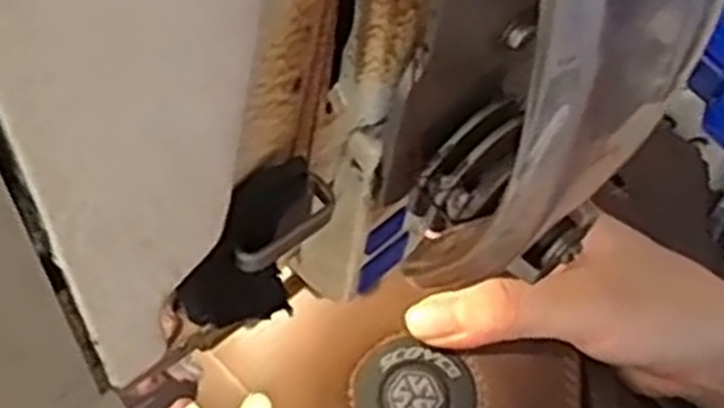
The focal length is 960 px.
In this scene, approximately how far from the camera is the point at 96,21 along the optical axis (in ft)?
0.30

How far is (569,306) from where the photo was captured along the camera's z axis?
11.65 inches

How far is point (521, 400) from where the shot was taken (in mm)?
296

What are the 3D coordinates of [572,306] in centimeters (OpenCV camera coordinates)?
(6.6, 3.2, 29.6)

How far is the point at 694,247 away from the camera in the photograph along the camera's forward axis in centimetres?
45.0

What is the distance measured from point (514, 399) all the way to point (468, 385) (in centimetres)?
1.5

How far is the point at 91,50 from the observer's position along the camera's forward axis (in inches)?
3.71

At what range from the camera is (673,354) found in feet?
1.00

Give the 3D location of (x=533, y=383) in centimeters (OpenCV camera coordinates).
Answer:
(5.4, 5.7, 29.9)

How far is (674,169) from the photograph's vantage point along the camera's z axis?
43.3cm

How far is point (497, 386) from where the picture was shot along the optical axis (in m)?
0.30

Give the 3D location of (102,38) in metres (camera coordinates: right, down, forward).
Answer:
(-0.025, -0.016, 0.094)

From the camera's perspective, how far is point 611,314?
0.30m
